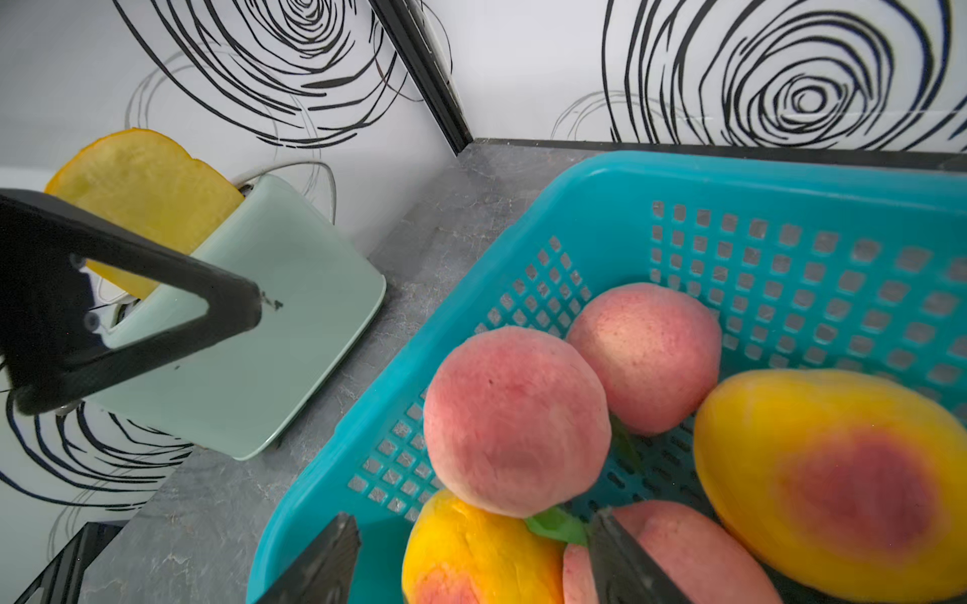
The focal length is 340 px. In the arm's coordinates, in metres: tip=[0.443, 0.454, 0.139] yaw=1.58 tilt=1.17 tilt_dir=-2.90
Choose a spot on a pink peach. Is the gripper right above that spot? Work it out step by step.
Pink peach: at (515, 419)
Spot straight below the gripper: (529, 513)
Offset right in the picture ≈ 0.005 m (measured in the arm's xy plane; from this camera angle, the point appears left of the landing spot)
Offset up in the picture ≈ 0.025 m
Picture right, in the arm's axes = (cos(yaw), sin(yaw)) = (cos(1.58), sin(1.58)) = (-0.009, 1.000)
Picture up, in the arm's axes = (-sin(yaw), cos(yaw)) = (-1.000, -0.009)
Move = offset right × picture right + offset up × picture up = 0.005 × (-0.009, 1.000) + 0.025 × (-1.000, -0.009) = (-0.025, 0.005) m
Goal = tip + move = (0.443, 0.454) + (-0.025, 0.005) = (0.418, 0.459) m
Length of the move = √((-0.025)² + 0.005²) = 0.025 m
Lined up (within 0.02 m)? 0.025 ≥ 0.02, so no
